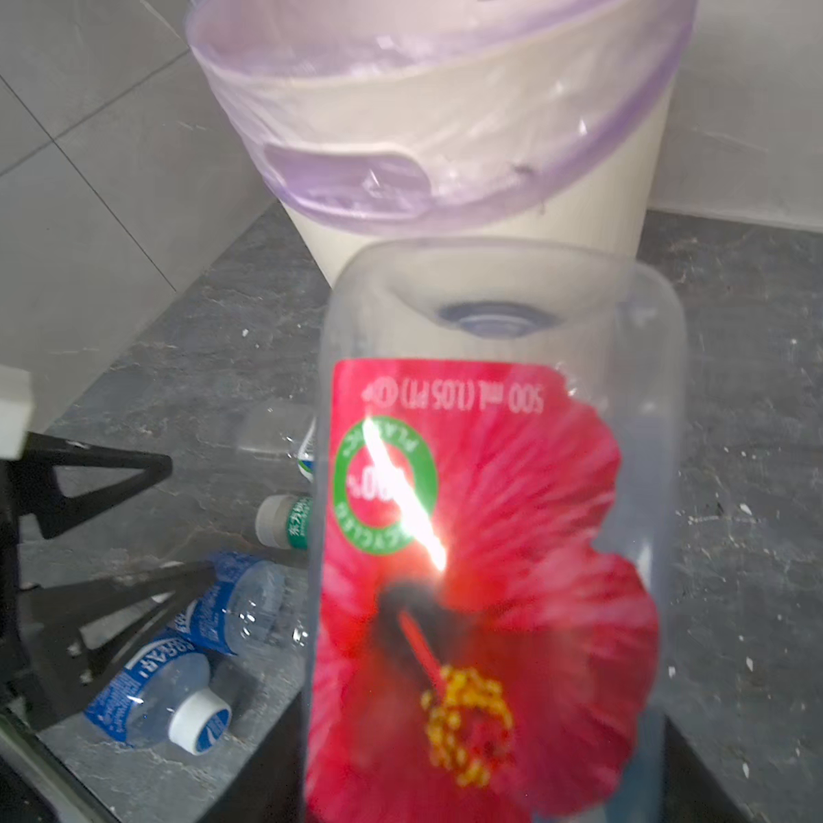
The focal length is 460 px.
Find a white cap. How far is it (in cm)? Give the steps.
Position in the image: (200, 721)
Opposite edges: (179, 706), (218, 738)
Span in pixels = sqrt((218 - 179)**2 + (738 - 706)**2) = 50 px
Actual span ~ 3.3 cm
Depth = focal length * actual span / span in pixels = 460 * 3.3 / 50 = 30.4 cm
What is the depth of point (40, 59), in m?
0.51
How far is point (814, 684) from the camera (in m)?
0.29
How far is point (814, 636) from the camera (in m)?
0.31
